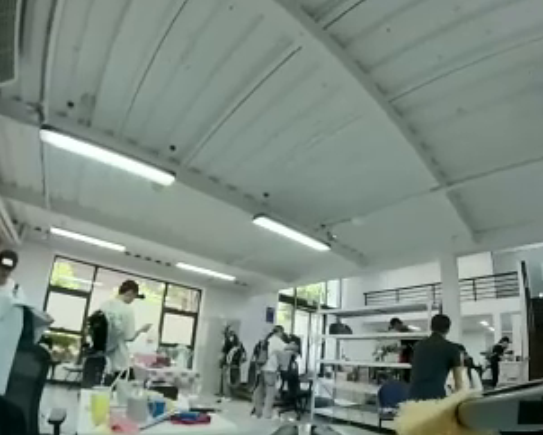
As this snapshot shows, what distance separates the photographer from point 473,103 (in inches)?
69.61

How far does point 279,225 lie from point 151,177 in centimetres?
146.8

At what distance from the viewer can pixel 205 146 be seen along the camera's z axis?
8.893ft

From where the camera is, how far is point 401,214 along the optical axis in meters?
3.297

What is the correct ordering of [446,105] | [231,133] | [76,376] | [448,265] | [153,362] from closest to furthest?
1. [446,105]
2. [231,133]
3. [153,362]
4. [448,265]
5. [76,376]

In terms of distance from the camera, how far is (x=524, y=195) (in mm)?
2417

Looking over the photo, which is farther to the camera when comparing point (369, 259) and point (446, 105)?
point (369, 259)

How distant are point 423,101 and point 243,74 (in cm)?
132.9

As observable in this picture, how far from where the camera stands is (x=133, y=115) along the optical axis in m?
2.377

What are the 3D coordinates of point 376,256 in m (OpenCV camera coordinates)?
(1.846, 0.628, 4.520)

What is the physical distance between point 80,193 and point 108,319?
2.278 metres

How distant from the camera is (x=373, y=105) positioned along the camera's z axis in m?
1.793

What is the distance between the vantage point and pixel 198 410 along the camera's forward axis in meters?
0.924

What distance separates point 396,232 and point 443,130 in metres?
1.960

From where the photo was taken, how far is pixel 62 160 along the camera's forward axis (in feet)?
9.603

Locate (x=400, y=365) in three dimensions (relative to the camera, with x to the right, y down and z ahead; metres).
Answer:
(1.713, 1.909, 2.956)

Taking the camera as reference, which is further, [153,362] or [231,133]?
[153,362]

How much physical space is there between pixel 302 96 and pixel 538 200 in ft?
9.594

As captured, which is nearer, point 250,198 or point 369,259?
point 250,198

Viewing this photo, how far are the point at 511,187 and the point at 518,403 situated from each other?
131.73 inches

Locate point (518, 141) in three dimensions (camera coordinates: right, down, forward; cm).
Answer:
(211.4, -82.1, 189.5)

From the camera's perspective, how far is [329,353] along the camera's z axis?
418.6 centimetres

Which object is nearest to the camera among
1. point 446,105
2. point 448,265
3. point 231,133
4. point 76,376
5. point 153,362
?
point 446,105
